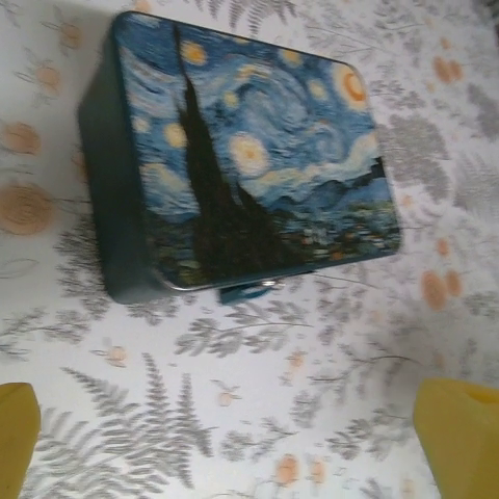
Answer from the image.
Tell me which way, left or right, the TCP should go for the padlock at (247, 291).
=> Right
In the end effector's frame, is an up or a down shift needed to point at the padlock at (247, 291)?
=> Down
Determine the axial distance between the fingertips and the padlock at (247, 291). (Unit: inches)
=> About 5.3 inches
